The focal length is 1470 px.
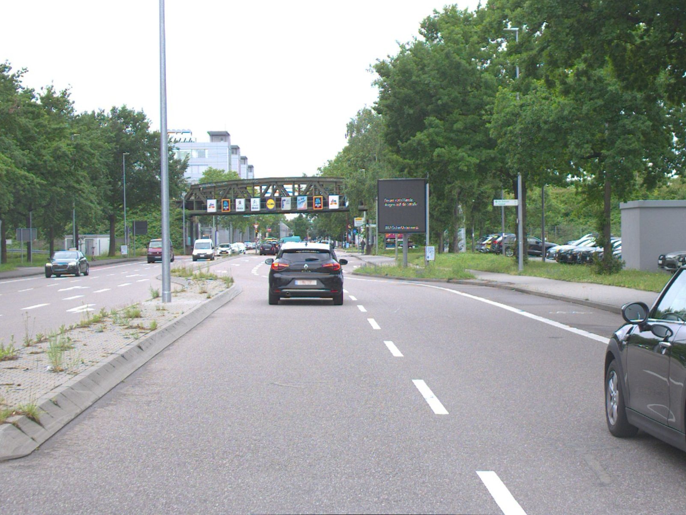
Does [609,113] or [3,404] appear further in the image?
[609,113]

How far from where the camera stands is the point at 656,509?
8.50m

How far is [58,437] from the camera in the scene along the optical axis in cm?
1086

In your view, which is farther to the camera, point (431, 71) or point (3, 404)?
point (431, 71)

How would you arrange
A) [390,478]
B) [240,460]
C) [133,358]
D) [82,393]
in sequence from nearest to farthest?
[390,478] → [240,460] → [82,393] → [133,358]

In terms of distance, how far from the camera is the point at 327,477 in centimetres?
946

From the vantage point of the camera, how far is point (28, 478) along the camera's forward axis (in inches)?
369

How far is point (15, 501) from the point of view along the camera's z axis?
27.8 ft

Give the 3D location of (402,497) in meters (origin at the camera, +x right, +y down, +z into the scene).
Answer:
(0.36, 1.42, 8.77)

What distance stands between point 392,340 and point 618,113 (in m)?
27.3

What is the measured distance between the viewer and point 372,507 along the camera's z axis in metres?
8.41

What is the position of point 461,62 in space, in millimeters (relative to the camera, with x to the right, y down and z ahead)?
(5342, -8738, 66026)

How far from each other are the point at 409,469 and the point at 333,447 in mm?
1055

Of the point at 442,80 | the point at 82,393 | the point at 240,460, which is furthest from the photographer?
the point at 442,80

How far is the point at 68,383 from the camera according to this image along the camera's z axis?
533 inches

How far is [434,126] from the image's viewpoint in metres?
67.9

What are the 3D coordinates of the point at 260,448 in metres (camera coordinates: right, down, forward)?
(-0.60, 1.37, 10.64)

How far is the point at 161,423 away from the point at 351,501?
3740mm

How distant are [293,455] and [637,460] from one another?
243 cm

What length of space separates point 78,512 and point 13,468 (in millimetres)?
1733

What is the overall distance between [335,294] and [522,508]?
2411 cm

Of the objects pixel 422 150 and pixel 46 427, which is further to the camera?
pixel 422 150

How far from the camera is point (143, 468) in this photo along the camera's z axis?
9.75m
